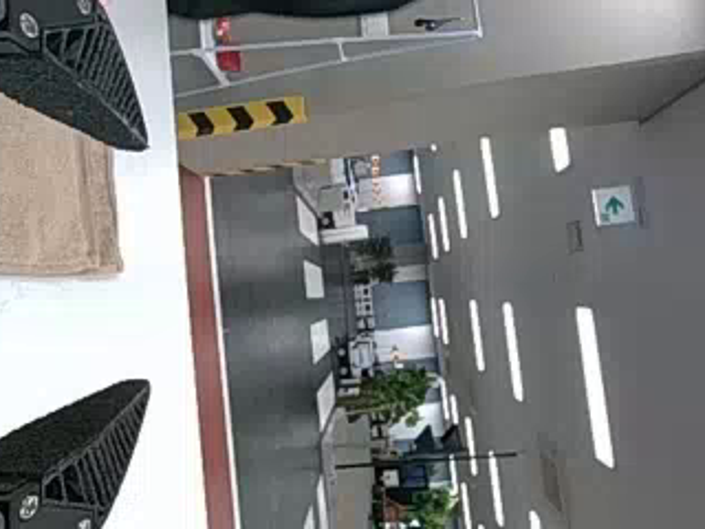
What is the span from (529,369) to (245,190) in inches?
155.17

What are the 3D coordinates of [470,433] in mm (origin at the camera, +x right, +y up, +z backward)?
(2377, -3413, -9767)

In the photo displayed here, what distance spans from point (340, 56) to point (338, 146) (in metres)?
0.592

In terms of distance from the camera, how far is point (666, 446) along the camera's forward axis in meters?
3.019

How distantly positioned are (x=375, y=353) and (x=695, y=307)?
7268mm

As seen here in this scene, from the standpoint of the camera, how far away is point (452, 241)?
904.3 centimetres

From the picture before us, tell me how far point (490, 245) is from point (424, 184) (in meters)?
2.539

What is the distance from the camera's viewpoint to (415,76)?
7.068 feet

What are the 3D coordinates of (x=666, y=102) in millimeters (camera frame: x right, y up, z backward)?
(1663, 861, -2573)

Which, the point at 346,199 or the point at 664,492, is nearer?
the point at 664,492

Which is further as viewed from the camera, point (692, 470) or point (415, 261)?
point (415, 261)

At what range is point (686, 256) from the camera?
2.615 m

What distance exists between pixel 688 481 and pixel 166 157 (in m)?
3.429

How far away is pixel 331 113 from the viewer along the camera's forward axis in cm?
224.5

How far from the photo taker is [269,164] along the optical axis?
289.0 centimetres

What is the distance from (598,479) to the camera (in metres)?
4.110

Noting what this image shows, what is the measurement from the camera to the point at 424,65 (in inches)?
84.76

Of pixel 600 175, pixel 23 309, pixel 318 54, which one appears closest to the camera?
pixel 23 309

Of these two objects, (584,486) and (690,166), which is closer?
(690,166)

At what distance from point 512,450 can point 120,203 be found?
24.831 ft

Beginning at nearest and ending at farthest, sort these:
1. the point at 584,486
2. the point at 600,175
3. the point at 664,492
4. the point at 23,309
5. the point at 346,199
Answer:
the point at 23,309 → the point at 664,492 → the point at 600,175 → the point at 584,486 → the point at 346,199

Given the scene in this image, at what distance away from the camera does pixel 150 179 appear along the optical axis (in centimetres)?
55.4

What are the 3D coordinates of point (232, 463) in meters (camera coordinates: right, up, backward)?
(-0.770, -1.275, -3.028)
